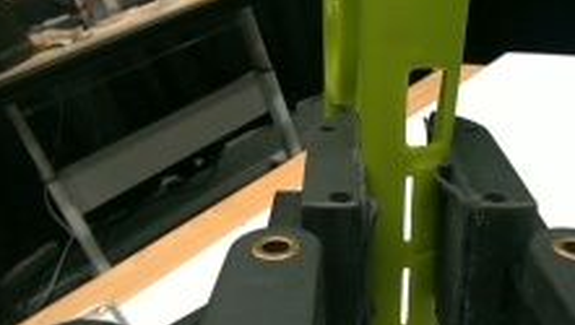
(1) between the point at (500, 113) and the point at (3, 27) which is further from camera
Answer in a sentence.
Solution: The more distant is the point at (3, 27).
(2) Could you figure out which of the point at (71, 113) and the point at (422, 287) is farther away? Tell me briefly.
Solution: The point at (71, 113), by depth.
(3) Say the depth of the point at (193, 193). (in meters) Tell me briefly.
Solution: 2.135 meters from the camera.
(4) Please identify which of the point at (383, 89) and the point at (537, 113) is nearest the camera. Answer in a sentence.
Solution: That's the point at (383, 89).
